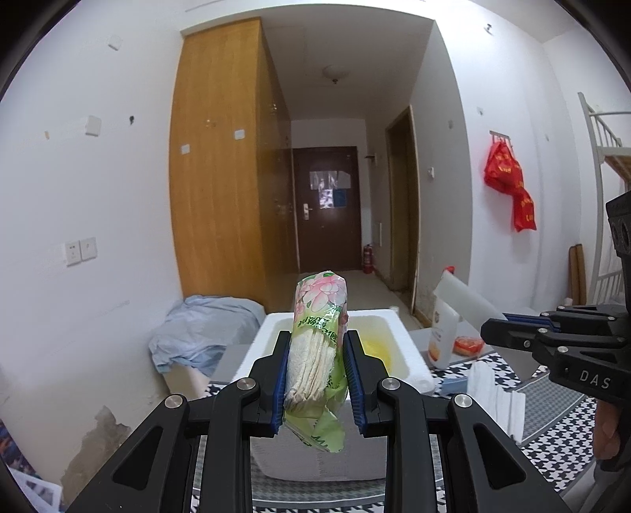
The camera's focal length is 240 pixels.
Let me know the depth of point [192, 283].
About 1.416 m
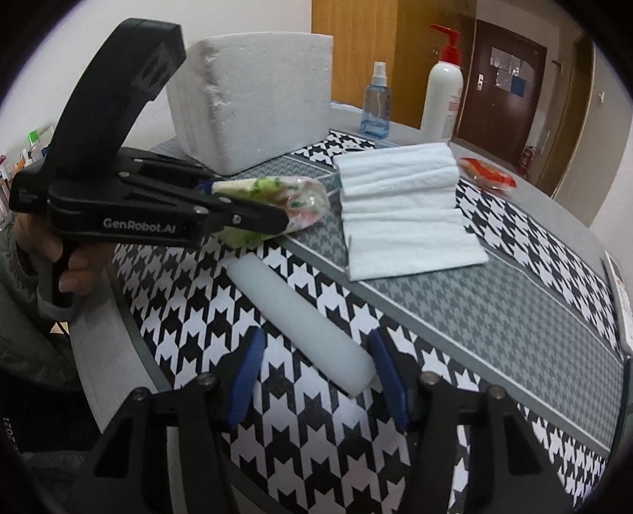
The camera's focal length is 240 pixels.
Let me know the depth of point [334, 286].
About 0.150 m
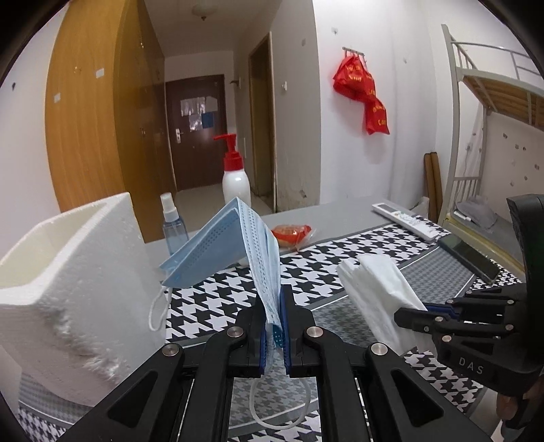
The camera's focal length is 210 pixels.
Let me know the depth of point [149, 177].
About 1.651 m
